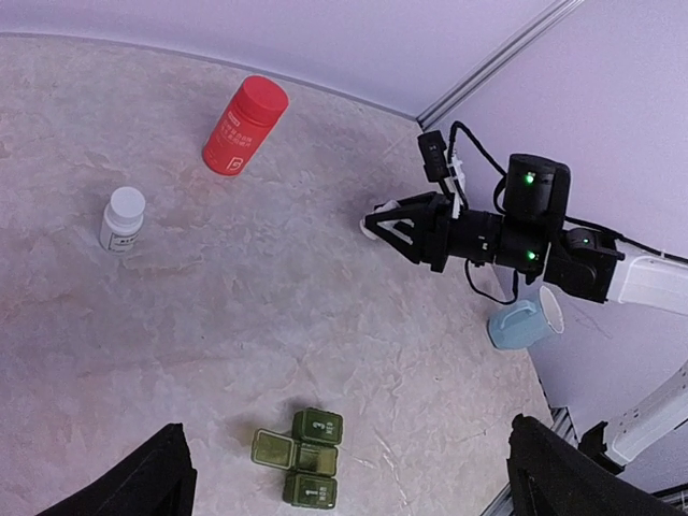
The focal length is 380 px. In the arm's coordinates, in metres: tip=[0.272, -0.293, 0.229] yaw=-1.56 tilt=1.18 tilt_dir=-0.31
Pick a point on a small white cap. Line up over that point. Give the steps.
Small white cap: at (127, 201)
Where the gripper would land: (170, 462)
Offset right in the picture ≈ -0.085 m
Offset up in the picture ≈ 0.171 m
Picture right, in the arm's axes = (cos(yaw), sin(yaw)) = (cos(-1.56), sin(-1.56)) = (0.011, -1.000)
Picture up, in the arm's axes = (-sin(yaw), cos(yaw)) = (1.000, 0.011)
Move = offset right · picture right + offset up · picture up = -0.085 · (0.011, -1.000) + 0.171 · (1.000, 0.011) = (0.170, 0.087) m
Target = tip + move = (0.272, -0.293) + (0.170, 0.087) = (0.442, -0.206) m
Length of the move = √(0.170² + 0.087²) = 0.191 m
Lined up already (within 0.02 m)? 0.191 ≥ 0.02, so no
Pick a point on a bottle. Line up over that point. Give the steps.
Bottle: at (256, 106)
Where the gripper would land: (170, 462)
Offset right in the picture ≈ -0.015 m (as if seen from straight overhead; perspective puts the point's pixel right of the landing spot)
Offset up in the picture ≈ 0.293 m
Picture right, in the arm's axes = (cos(yaw), sin(yaw)) = (cos(-1.56), sin(-1.56)) = (0.011, -1.000)
Picture up, in the arm's axes = (-sin(yaw), cos(yaw)) = (1.000, 0.011)
Move = offset right · picture right + offset up · picture up = -0.015 · (0.011, -1.000) + 0.293 · (1.000, 0.011) = (0.293, 0.018) m
Target = tip + move = (0.272, -0.293) + (0.293, 0.018) = (0.565, -0.275) m
Length of the move = √(0.293² + 0.018²) = 0.294 m
Lined up already (within 0.02 m)? 0.294 ≥ 0.02, so no
